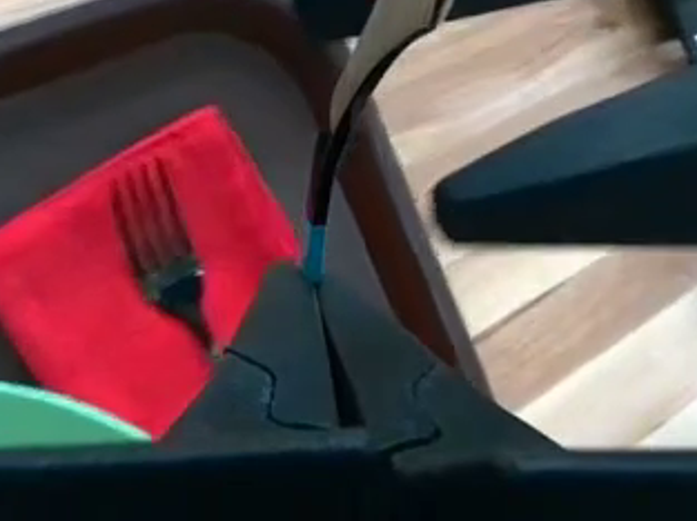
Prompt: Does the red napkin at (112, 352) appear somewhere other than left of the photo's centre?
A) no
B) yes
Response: A)

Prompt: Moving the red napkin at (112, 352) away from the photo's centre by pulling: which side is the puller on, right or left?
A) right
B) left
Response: B)

